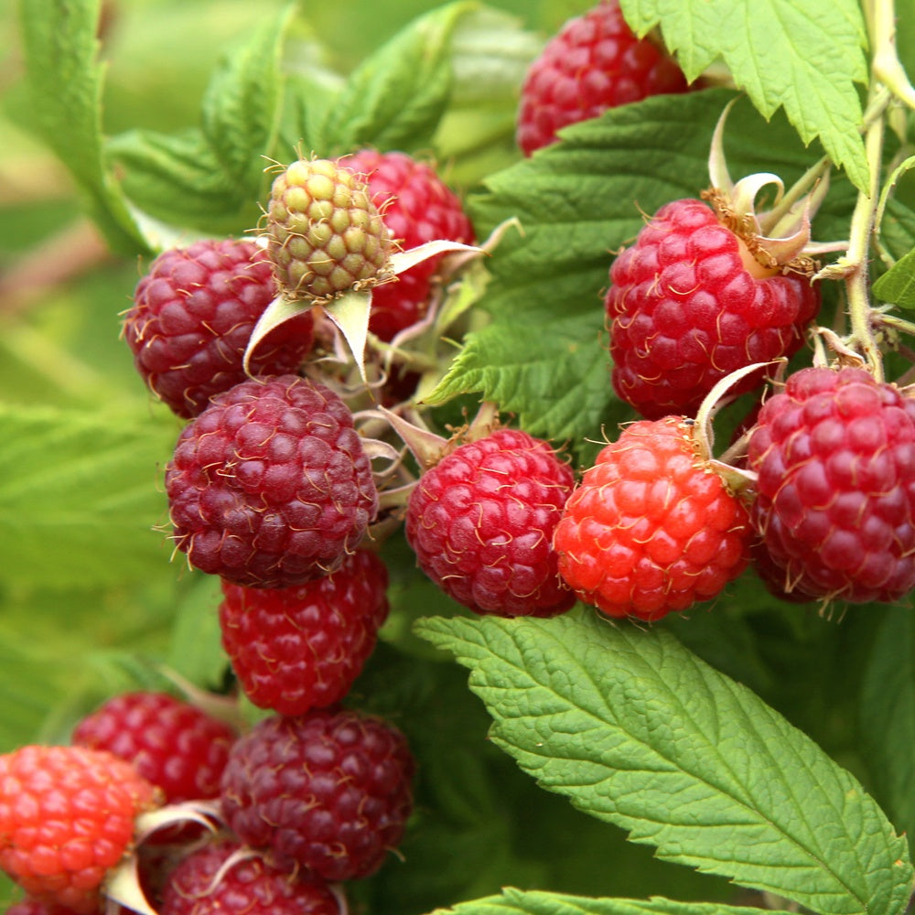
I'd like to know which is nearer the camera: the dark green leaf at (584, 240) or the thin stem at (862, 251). the thin stem
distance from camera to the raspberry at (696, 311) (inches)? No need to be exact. Around 7 in.
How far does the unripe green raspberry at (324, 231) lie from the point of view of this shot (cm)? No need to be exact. Roughly 16 cm from the viewpoint.
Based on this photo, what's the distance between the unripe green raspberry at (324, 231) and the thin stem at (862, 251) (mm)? About 51 mm.
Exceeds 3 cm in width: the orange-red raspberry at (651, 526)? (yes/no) No
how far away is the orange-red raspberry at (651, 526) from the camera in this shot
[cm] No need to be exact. The camera is 16 cm from the orange-red raspberry at (651, 526).
